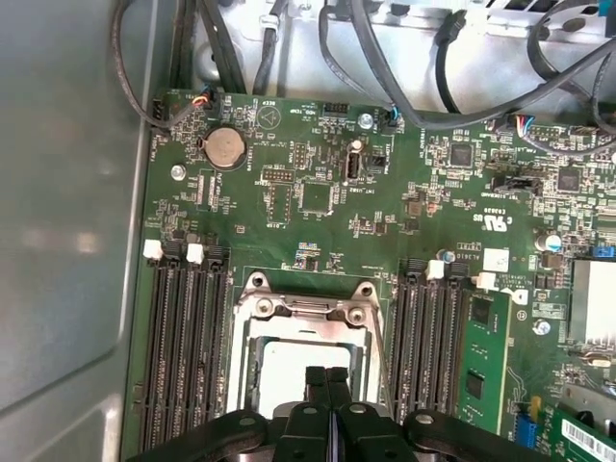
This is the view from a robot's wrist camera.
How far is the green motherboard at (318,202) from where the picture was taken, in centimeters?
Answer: about 19.8 cm
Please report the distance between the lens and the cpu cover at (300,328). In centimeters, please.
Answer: about 18.9 cm
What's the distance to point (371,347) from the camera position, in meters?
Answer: about 0.194 m
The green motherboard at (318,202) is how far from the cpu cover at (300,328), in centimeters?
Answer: about 6.4 cm
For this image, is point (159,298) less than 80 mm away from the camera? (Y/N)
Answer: N
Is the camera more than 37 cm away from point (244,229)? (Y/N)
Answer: N
